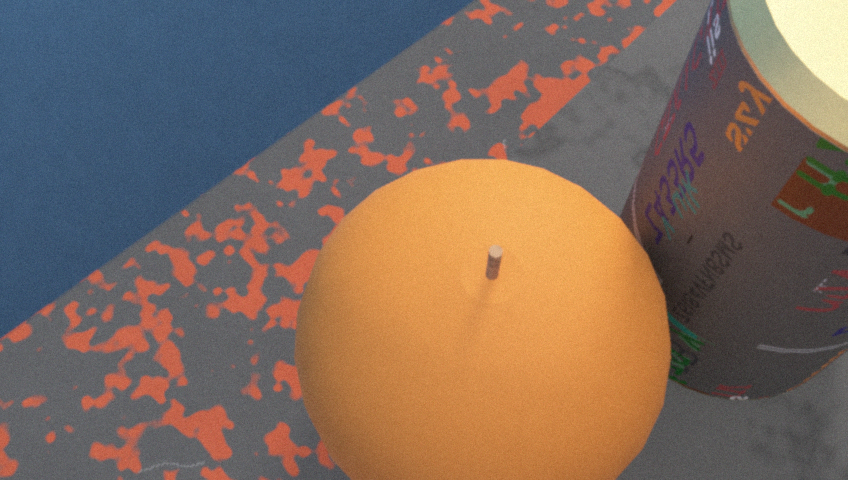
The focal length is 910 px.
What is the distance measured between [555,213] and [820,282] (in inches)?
2.00

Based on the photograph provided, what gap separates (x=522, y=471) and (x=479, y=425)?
0.013 m

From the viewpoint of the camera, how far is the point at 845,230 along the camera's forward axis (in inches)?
5.99

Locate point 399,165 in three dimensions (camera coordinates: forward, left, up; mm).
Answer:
(273, 7, 22)

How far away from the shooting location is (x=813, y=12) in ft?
0.466

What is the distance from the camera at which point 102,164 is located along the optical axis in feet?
2.442

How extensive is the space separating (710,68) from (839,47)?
0.076 feet

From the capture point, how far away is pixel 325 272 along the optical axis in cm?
18.8

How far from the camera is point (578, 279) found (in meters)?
0.174

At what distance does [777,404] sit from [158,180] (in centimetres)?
66.9

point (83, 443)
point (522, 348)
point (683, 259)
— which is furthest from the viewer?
point (83, 443)

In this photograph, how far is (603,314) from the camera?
17.4 centimetres

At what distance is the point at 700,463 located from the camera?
233mm

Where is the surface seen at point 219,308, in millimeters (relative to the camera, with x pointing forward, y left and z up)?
(253, 57, -19)

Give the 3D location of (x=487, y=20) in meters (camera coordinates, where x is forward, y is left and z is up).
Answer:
(0.297, -0.021, 0.071)

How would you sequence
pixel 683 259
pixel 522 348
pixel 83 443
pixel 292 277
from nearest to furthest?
pixel 522 348 → pixel 683 259 → pixel 83 443 → pixel 292 277

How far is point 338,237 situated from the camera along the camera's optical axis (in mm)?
192

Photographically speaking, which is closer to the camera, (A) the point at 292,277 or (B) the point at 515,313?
(B) the point at 515,313

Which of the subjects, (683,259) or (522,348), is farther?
(683,259)

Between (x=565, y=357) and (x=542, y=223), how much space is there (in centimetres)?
2.7

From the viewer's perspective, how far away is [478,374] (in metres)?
0.167

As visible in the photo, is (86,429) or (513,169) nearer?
(513,169)

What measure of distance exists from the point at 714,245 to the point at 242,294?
132 mm
